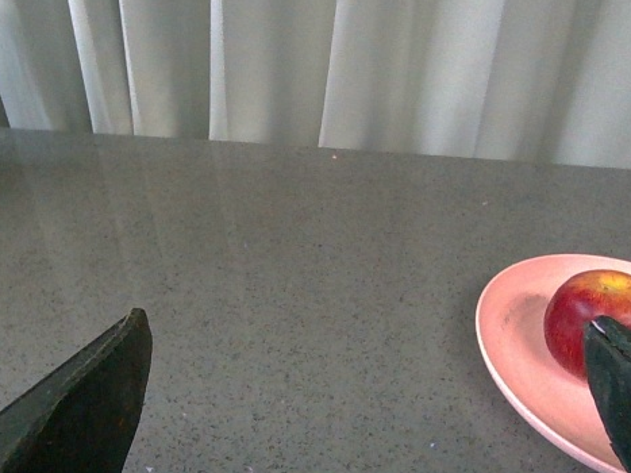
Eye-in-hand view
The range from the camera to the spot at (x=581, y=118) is 67.7 cm.
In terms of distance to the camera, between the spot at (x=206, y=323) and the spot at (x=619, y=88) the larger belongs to the spot at (x=619, y=88).
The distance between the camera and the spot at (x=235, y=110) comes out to 72.2 cm.
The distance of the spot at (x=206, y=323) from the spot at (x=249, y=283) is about 6.2 cm.
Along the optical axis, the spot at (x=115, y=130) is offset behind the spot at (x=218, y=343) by 34.3 cm.
